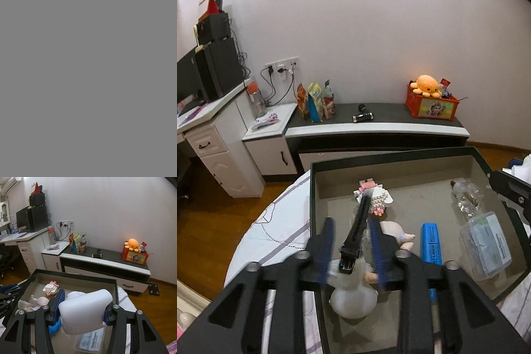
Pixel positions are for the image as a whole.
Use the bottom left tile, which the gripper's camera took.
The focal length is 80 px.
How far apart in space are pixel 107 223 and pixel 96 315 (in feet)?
3.617

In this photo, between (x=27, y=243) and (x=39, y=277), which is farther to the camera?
(x=27, y=243)

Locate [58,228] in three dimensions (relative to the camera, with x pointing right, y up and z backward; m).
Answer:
(-0.445, 0.580, -1.154)

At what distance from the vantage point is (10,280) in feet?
3.543

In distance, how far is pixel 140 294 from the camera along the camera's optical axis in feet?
3.385

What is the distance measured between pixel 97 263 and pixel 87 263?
0.420 feet

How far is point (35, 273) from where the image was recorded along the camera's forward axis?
0.256 meters

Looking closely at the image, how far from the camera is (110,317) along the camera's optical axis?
0.216ft

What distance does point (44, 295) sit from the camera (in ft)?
0.768

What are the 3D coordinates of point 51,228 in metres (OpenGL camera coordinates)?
(-0.557, 0.586, -1.109)

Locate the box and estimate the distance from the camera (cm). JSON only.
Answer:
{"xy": [75, 275], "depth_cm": 25.2}

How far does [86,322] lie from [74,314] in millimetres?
19

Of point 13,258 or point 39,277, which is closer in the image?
point 39,277

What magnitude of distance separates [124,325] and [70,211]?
4.092ft

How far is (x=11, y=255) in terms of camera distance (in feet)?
4.013

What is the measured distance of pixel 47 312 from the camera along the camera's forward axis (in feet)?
0.203

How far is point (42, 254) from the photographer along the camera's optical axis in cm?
104.4

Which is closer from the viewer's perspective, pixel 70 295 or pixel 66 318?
pixel 66 318
